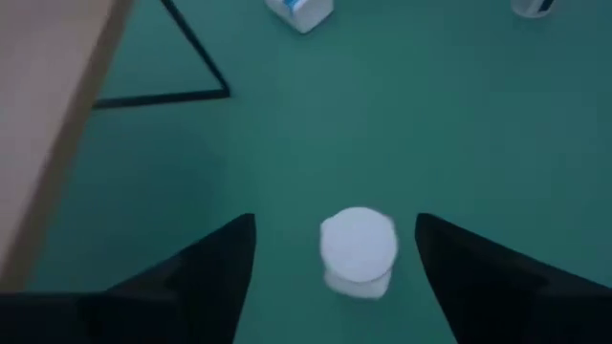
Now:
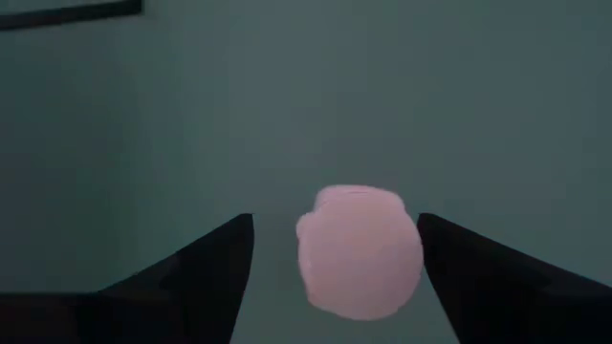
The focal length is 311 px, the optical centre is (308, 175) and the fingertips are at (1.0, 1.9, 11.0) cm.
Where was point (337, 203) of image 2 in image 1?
[345, 216]
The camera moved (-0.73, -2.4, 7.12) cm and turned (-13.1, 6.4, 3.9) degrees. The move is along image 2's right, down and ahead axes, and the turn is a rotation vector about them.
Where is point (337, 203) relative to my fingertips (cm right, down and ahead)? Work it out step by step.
Same point in image 1: (345, 216)
Lens distortion: small
Corrected for the turn = (345, 216) rotated by (13.1, -6.4, -3.9) degrees = (310, 143)
Parallax in y = 143 − 203 = -60 px
Pixels from centre = 143 − 175 = -32 px
Depth = (focal length × move down − pixels from centre × move ahead) / parallax = (311 × (-2.4) − (-32) × 7.12) / (-60) = (-746.4 − (-227.84)) / (-60) = -518.56 / (-60) = 8.6 cm
Right of the camera = (x − centre x) × depth / focal length = (337 − 308) × 8.6 / 311 = 0.8 cm
Down from the camera = (y − centre y) × depth / focal length = (203 − 175) × 8.6 / 311 = 0.8 cm
From the fingertips = (right, down, depth) − fingertips = (0.8, 0.8, 8.6) − (1.0, 1.9, 11.0) = (-0.2, -1.1, -2.4) cm
Between the fingers? no
